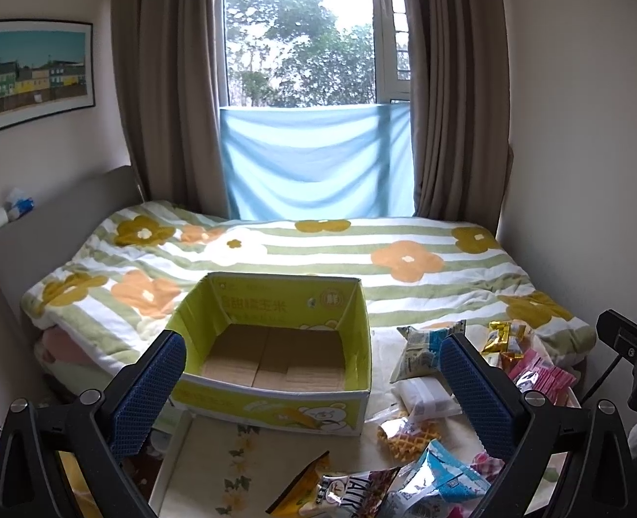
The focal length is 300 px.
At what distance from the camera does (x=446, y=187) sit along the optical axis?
1490 mm

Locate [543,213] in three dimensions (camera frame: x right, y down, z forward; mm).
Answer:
(985, -191, 1041)

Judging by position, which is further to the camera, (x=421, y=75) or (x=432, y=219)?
(x=432, y=219)

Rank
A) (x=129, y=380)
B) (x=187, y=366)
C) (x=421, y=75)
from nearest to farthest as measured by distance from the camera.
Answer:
(x=129, y=380)
(x=187, y=366)
(x=421, y=75)

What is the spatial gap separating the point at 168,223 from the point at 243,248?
0.48 meters

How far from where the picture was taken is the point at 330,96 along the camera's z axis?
4.890 feet

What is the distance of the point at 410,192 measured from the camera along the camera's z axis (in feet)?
5.52

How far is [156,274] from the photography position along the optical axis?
3.444 ft

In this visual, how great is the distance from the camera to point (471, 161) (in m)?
1.39

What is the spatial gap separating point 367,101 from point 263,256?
1024mm

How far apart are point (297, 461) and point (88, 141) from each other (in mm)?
1664

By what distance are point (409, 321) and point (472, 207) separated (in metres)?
0.97

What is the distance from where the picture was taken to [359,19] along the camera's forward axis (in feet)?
4.13

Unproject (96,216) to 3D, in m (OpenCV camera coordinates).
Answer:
(-1.086, -0.199, 1.177)

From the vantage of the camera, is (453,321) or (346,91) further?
(346,91)

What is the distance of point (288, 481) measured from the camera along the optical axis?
329 mm

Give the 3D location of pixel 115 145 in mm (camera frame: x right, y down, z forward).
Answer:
(-1156, -640, 1346)

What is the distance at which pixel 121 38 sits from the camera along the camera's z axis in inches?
41.69

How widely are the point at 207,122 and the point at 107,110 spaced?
62.4 cm

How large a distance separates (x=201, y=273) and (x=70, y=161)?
91.9cm

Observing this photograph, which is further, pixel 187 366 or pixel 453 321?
pixel 453 321

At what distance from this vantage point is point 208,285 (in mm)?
559

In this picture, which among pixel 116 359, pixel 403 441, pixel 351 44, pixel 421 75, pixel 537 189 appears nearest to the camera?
pixel 403 441
